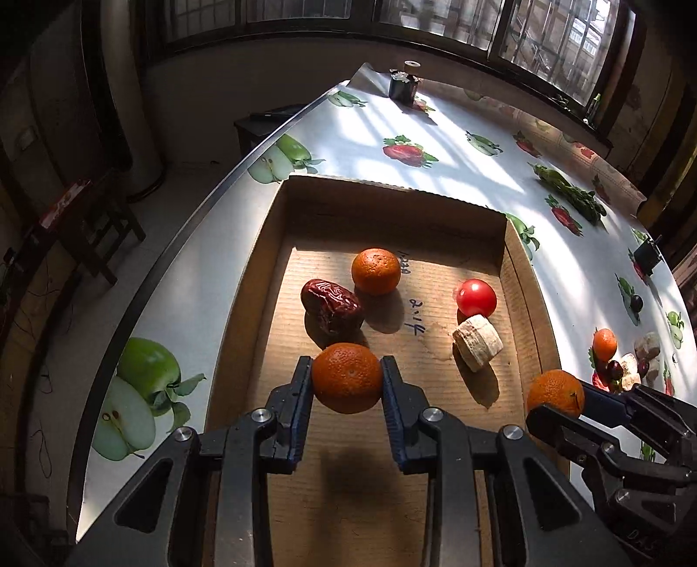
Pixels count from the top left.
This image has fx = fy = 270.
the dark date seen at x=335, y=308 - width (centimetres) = 2.6
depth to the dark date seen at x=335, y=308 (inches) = 6.0
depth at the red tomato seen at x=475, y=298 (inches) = 6.7
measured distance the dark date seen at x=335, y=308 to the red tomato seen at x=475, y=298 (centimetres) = 9.6
